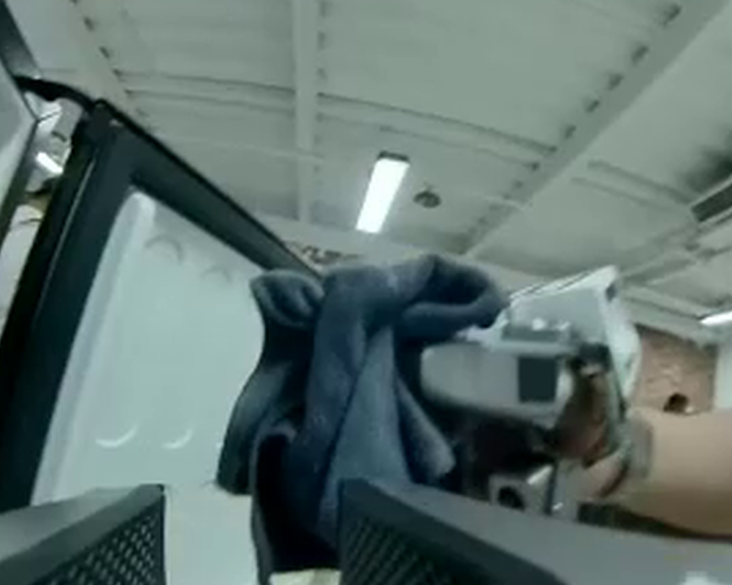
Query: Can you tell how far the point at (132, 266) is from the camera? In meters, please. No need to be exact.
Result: 0.21 meters
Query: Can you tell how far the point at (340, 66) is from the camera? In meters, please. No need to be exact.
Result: 2.24 meters
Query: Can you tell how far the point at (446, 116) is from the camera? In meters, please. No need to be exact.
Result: 2.55 meters
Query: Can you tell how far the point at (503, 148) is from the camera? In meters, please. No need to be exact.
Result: 2.74 meters
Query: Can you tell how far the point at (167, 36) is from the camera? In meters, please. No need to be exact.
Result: 2.09 meters
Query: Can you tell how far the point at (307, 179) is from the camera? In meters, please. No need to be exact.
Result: 3.48 meters
